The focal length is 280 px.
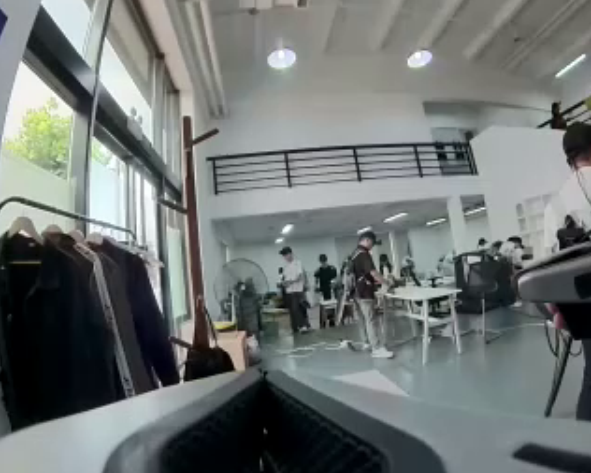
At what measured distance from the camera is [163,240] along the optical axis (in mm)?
3093

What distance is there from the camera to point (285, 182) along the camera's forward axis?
17.714 feet

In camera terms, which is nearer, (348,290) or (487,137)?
(348,290)

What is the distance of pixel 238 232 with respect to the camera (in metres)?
5.630

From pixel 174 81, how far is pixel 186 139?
4334 mm

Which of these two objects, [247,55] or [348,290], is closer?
[348,290]

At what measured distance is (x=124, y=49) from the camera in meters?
2.460

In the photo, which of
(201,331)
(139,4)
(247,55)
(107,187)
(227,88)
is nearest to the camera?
(201,331)

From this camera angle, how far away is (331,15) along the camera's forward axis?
168.19 inches

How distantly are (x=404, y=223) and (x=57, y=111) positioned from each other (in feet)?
20.930

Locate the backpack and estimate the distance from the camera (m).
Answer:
(208,363), 0.637 m

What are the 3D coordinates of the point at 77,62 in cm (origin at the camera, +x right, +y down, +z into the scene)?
(-134.1, -112.3, 129.5)

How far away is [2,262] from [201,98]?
501.1cm

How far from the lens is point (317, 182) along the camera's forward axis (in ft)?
18.018

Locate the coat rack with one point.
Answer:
[191,227]

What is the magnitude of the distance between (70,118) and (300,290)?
401.1cm

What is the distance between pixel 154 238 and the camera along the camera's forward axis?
2904 mm

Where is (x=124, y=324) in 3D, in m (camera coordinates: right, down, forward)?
(-0.641, 0.340, 0.923)

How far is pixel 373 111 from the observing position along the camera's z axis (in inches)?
224.91
